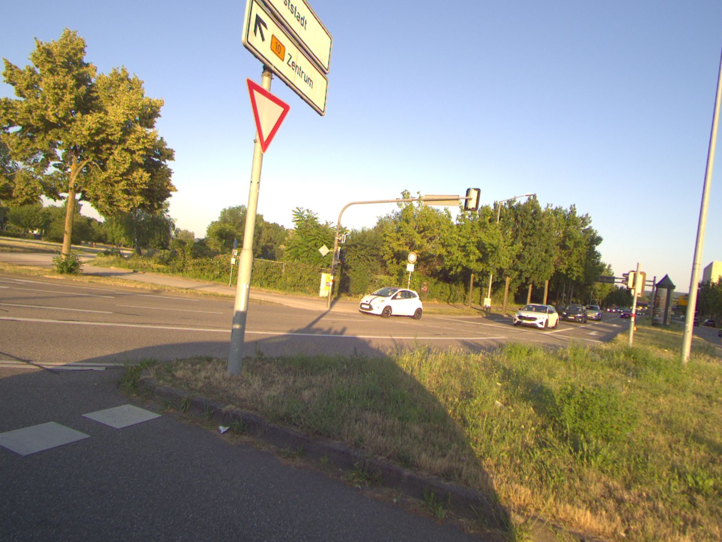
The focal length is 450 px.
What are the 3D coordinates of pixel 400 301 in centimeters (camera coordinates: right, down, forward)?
(196, 144, 2189)

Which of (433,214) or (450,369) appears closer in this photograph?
(450,369)

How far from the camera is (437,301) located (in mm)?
42193

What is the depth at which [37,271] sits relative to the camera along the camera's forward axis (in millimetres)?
20077

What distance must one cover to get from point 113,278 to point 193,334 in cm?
1616

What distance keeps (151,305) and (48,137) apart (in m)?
10.2

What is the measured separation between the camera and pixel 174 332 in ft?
30.3

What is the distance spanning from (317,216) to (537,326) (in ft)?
57.1

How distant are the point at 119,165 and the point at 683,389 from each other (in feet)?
67.4

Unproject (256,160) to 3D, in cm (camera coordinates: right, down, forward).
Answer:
(-127, -129, 544)

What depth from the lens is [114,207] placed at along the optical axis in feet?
66.0

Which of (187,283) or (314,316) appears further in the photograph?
(187,283)

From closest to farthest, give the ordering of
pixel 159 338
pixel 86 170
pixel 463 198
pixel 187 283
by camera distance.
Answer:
pixel 159 338, pixel 463 198, pixel 86 170, pixel 187 283

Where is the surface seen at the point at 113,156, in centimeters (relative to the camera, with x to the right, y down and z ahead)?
(-1033, -461, 1871)

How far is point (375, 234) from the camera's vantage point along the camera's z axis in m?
36.5

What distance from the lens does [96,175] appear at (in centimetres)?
2014

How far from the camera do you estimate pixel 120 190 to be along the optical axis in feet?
65.8

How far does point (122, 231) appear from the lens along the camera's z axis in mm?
50959

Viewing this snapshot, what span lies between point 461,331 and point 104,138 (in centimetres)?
1668

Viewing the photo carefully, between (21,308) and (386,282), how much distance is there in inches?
1067

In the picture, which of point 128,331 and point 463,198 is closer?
point 128,331

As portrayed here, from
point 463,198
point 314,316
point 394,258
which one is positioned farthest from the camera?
point 394,258

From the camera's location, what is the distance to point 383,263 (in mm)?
40564
